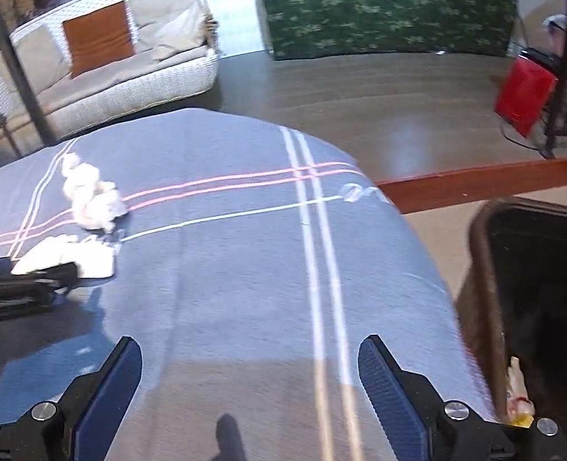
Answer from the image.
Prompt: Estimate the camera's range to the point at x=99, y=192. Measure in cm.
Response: I'd say 27 centimetres.

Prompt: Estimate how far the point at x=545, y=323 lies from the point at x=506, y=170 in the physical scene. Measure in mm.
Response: ~938 millimetres

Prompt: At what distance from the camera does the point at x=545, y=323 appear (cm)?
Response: I'd say 35 centimetres.

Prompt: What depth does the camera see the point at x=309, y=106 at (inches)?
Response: Its depth is about 58 inches.

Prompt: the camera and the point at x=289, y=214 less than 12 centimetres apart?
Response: No.

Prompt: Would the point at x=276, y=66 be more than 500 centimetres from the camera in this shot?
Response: No.

